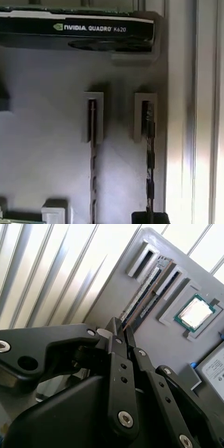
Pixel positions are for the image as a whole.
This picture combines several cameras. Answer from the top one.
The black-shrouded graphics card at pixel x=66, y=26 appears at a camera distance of 16 centimeters.
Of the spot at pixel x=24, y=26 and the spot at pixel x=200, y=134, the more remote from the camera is the spot at pixel x=200, y=134.
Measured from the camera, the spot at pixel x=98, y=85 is 23 centimeters away.
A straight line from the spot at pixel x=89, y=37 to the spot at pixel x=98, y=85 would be 7 centimeters long.
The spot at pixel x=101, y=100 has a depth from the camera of 21 centimeters.
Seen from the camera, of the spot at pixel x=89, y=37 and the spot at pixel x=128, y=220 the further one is the spot at pixel x=128, y=220.
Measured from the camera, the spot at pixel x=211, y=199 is 24 centimeters away.
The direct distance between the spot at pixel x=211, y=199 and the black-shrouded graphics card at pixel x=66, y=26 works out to 17 centimeters.
